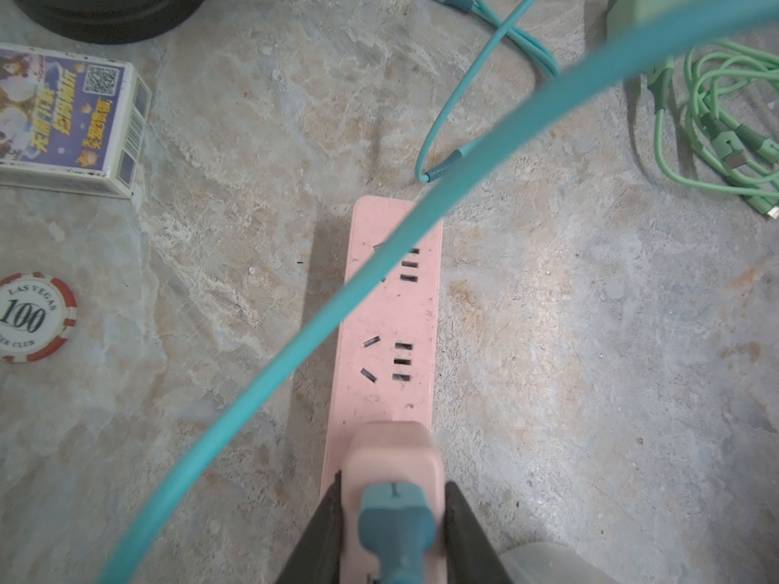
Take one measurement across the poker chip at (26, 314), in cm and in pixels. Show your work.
Physical span ≈ 3.9 cm
Opposite edges: (26, 273), (26, 361)
Span in the image = 361 - 273 = 88 px
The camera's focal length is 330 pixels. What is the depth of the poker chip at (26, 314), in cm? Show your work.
Distance from the camera = focal length · physical span / span in the image = 330 · 3.9 / 88 = 14.6 cm
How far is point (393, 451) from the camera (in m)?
0.081
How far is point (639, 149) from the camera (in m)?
0.212
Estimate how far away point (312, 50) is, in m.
0.195
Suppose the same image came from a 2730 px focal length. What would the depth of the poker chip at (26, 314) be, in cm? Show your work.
Distance from the camera = focal length · physical span / span in the image = 2730 · 3.9 / 88 = 121.0 cm
